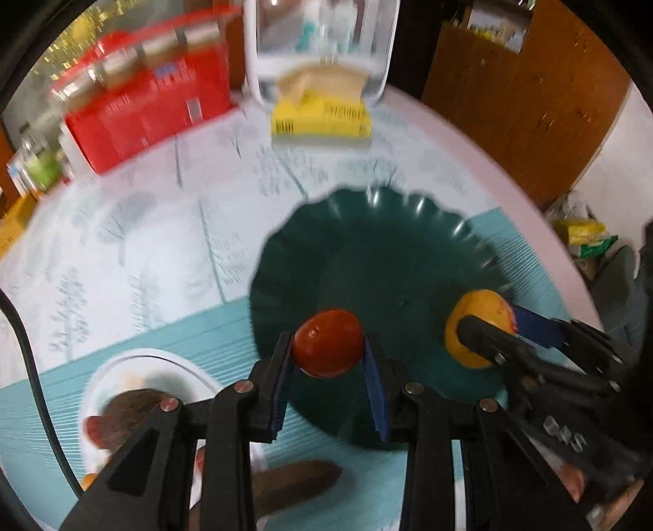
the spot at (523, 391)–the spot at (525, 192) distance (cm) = 175
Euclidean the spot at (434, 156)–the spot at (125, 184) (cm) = 48
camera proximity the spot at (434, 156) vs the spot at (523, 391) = spot at (523, 391)
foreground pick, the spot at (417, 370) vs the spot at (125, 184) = spot at (417, 370)
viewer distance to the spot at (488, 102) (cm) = 110
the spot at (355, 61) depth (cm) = 30
